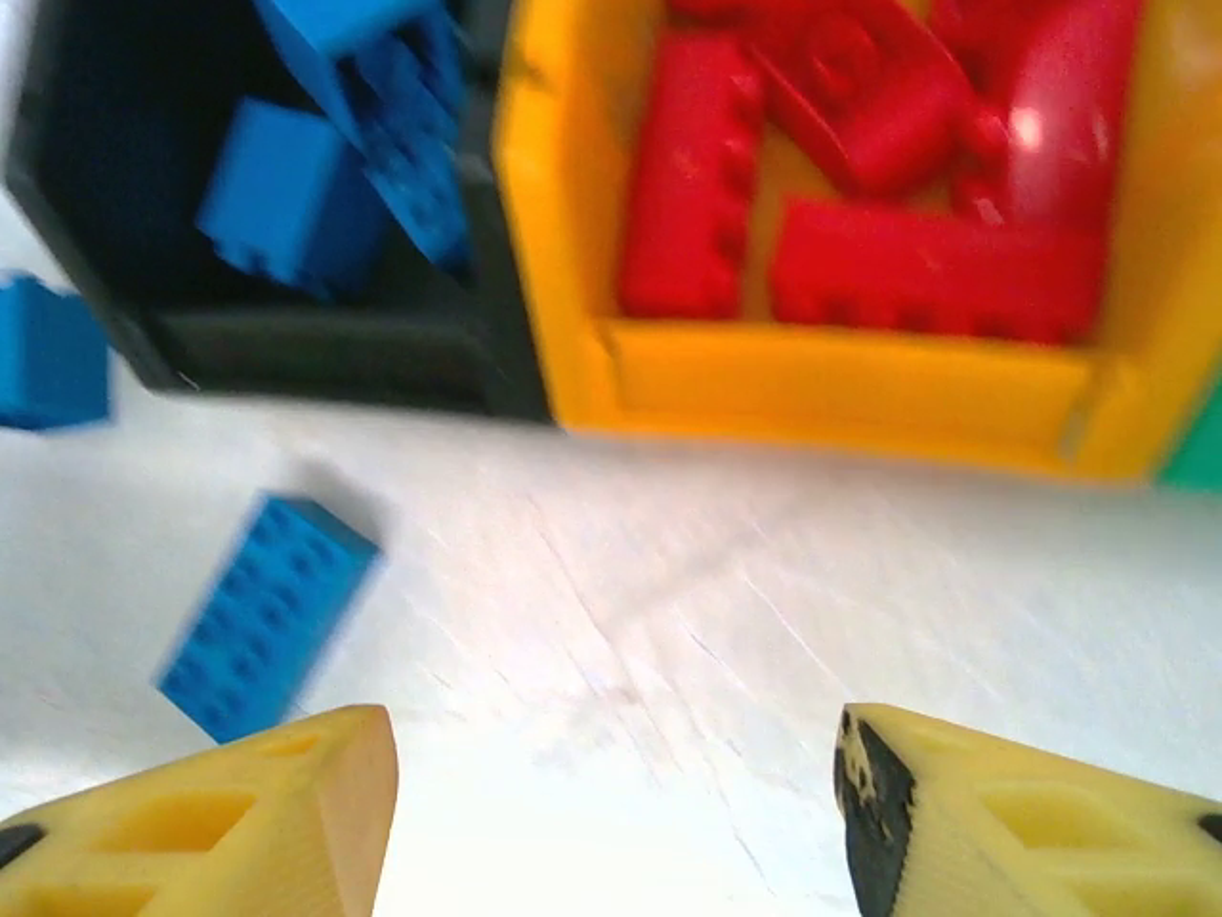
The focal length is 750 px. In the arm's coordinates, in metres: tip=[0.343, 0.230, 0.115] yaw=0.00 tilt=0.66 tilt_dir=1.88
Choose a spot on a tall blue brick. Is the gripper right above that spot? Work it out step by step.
Tall blue brick: pixel (52, 344)
Where the gripper would land: (704, 661)
Offset right in the picture ≈ -0.194 m
Offset up in the picture ≈ 0.094 m
Picture right, in the arm's axes = (cos(yaw), sin(yaw)) = (cos(0.00), sin(0.00)) = (1.000, 0.000)
Picture up, in the arm's axes = (-sin(yaw), cos(yaw)) = (0.000, 1.000)
Move = offset right · picture right + offset up · picture up = -0.194 · (1.000, 0.000) + 0.094 · (0.000, 1.000) = (-0.194, 0.094) m
Goal = tip + move = (0.343, 0.230) + (-0.194, 0.094) = (0.149, 0.324) m
Distance to move = √((-0.194)² + 0.094²) = 0.216 m
Lined up (within 0.02 m)? 0.216 ≥ 0.02, so no
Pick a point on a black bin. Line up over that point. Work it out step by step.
Black bin: pixel (134, 85)
Where the gripper would land: (704, 661)
Offset right in the picture ≈ -0.128 m
Offset up in the picture ≈ 0.142 m
Picture right, in the arm's axes = (cos(yaw), sin(yaw)) = (cos(0.00), sin(0.00)) = (1.000, 0.000)
Picture up, in the arm's axes = (-sin(yaw), cos(yaw)) = (0.000, 1.000)
Move = offset right · picture right + offset up · picture up = -0.128 · (1.000, 0.000) + 0.142 · (0.000, 1.000) = (-0.128, 0.142) m
Goal = tip + move = (0.343, 0.230) + (-0.128, 0.142) = (0.215, 0.372) m
Distance to move = √((-0.128)² + 0.142²) = 0.191 m
Lined up to begin with (within 0.02 m)? 0.191 ≥ 0.02, so no
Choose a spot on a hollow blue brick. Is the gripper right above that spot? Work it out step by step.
Hollow blue brick: pixel (291, 581)
Where the gripper would land: (704, 661)
Offset right in the picture ≈ -0.107 m
Offset up in the picture ≈ 0.021 m
Picture right, in the arm's axes = (cos(yaw), sin(yaw)) = (cos(0.00), sin(0.00)) = (1.000, 0.000)
Picture up, in the arm's axes = (-sin(yaw), cos(yaw)) = (0.000, 1.000)
Move = offset right · picture right + offset up · picture up = -0.107 · (1.000, 0.000) + 0.021 · (0.000, 1.000) = (-0.107, 0.021) m
Goal = tip + move = (0.343, 0.230) + (-0.107, 0.021) = (0.236, 0.251) m
Distance to move = √((-0.107)² + 0.021²) = 0.109 m
Lined up (within 0.02 m)? 0.109 ≥ 0.02, so no
